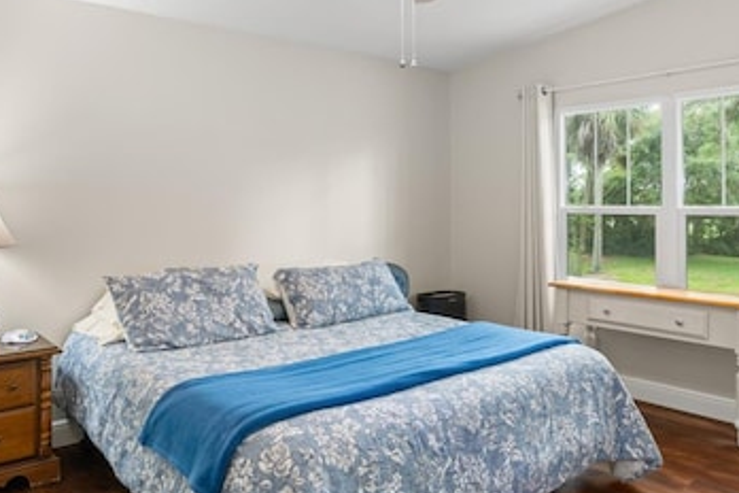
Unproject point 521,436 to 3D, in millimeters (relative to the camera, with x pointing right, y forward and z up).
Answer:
(562, 2503, -706)

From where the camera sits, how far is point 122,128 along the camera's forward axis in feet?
11.3

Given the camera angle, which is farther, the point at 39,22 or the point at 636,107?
the point at 636,107

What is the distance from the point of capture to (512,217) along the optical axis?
15.8ft

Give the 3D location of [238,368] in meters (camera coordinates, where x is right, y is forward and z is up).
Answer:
(-0.54, 2.62, -0.49)

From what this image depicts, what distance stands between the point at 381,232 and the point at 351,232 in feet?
0.95

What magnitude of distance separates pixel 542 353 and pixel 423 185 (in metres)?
2.41

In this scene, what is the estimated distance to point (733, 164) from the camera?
3.90 m

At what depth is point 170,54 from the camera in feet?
11.9

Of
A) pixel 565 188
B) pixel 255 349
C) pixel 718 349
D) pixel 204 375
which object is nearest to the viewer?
pixel 204 375

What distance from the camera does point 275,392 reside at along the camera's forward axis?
2253 millimetres

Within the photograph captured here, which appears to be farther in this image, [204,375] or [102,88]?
[102,88]

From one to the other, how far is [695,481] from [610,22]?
279 centimetres

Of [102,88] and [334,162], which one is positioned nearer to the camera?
[102,88]

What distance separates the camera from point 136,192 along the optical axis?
3545 mm

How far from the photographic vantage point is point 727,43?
3.76m

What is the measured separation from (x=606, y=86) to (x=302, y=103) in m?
2.04

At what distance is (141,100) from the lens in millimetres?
3521

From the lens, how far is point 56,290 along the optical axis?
3.28 meters

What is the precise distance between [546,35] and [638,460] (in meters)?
2.88

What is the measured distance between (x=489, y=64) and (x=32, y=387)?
383 cm

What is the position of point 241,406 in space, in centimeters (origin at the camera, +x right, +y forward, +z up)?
(-43, 210, -52)

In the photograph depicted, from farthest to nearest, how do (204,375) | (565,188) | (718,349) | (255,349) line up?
(565,188) > (718,349) > (255,349) > (204,375)
